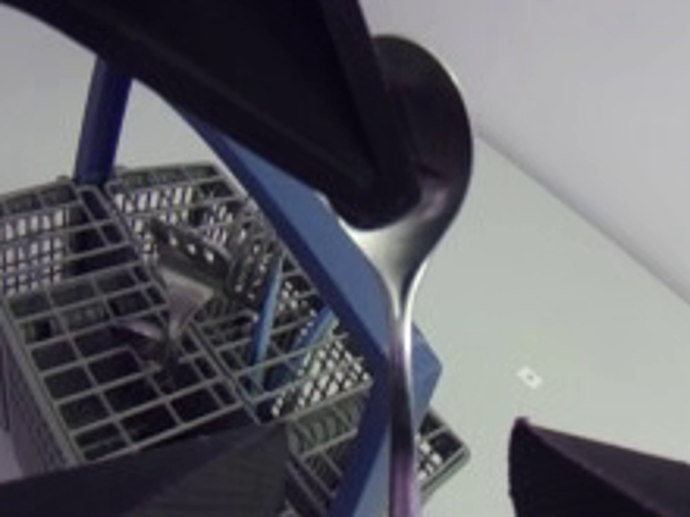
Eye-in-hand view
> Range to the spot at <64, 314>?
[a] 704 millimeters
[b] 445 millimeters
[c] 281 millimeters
[c] 281 millimeters
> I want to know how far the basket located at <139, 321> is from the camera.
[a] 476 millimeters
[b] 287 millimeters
[b] 287 millimeters
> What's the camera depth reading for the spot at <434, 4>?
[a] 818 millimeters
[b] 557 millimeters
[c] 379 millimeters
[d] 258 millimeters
[a] 818 millimeters
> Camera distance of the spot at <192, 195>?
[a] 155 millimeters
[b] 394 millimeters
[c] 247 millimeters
[b] 394 millimeters
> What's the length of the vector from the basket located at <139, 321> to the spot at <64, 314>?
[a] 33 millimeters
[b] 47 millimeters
[a] 33 millimeters
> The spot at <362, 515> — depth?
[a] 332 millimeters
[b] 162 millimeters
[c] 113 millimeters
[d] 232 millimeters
[d] 232 millimeters
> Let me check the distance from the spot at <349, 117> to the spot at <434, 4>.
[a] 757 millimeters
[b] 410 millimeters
[a] 757 millimeters
